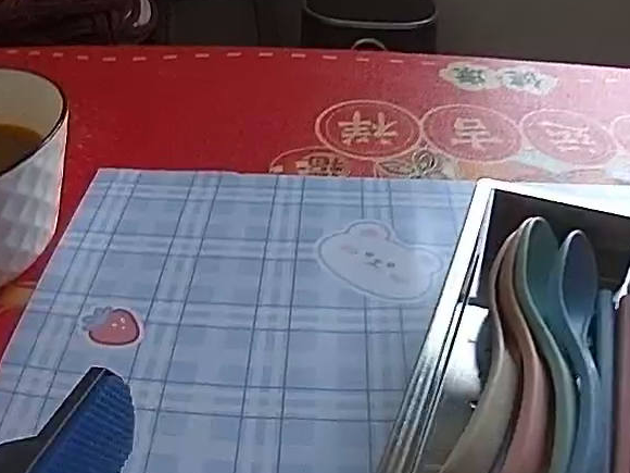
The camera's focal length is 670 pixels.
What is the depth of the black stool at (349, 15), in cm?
111.5
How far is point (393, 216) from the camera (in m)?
0.38
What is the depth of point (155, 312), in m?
0.29
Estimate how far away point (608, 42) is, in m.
1.33
